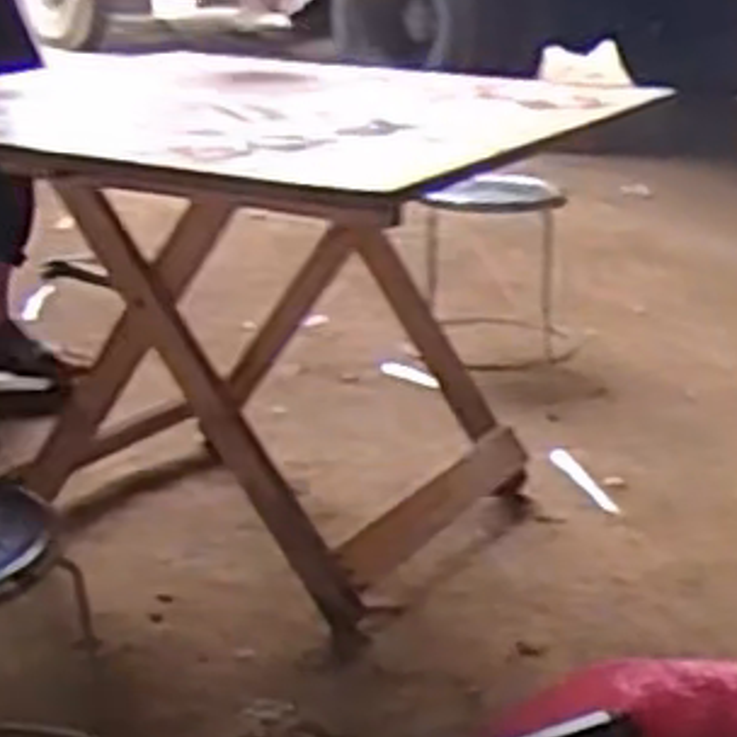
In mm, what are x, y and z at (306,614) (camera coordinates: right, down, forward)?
(-74, 294, 1679)

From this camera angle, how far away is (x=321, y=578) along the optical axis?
164.6cm

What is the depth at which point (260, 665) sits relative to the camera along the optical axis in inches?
61.73

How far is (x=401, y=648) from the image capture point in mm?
1653

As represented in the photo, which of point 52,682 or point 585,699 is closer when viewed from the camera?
point 585,699

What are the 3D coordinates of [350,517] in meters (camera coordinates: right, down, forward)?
(-0.025, 0.204, 1.924)

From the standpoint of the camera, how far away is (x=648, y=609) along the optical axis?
1.695 meters

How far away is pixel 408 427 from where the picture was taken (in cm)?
224.5

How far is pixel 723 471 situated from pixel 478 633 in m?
0.625

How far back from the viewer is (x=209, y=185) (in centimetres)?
138.0

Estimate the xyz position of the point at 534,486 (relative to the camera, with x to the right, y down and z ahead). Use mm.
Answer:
(246, 174, 2076)

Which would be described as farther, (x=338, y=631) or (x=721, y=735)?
(x=338, y=631)

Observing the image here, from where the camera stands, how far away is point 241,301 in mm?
2973

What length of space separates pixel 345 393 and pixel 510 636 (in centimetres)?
87.6

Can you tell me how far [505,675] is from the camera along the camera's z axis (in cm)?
152.3

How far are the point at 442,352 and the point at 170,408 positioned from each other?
39.3cm

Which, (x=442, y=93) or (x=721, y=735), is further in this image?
(x=442, y=93)

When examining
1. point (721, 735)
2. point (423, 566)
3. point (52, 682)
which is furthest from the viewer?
point (423, 566)

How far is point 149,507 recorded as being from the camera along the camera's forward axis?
1950mm

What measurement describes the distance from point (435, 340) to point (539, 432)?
0.378 m

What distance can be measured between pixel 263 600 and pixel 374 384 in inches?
33.06

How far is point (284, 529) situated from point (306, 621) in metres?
0.114

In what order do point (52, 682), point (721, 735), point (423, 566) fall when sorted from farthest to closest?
point (423, 566) → point (52, 682) → point (721, 735)
